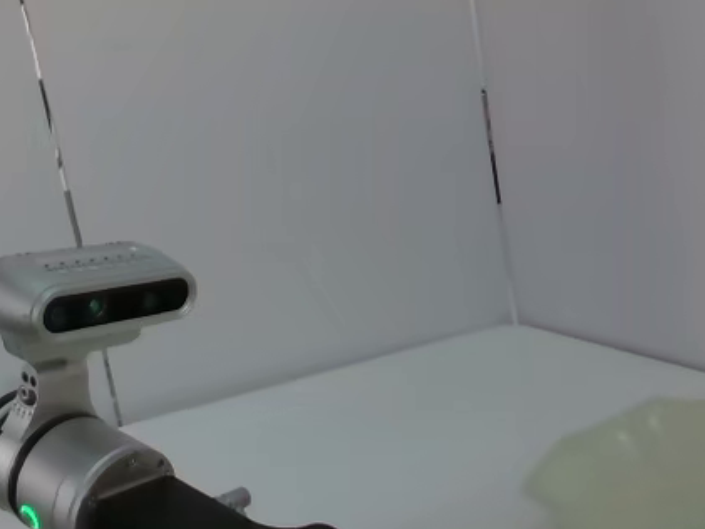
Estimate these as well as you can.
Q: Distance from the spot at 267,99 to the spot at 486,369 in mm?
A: 311 millimetres.
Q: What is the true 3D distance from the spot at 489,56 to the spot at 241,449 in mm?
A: 445 millimetres.
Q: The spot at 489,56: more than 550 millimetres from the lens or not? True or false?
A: True.
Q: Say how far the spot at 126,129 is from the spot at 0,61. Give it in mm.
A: 115 millimetres.
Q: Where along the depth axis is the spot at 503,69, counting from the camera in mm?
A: 953 millimetres.
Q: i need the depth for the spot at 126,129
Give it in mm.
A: 883 millimetres.
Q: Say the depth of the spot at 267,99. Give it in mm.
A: 921 millimetres.
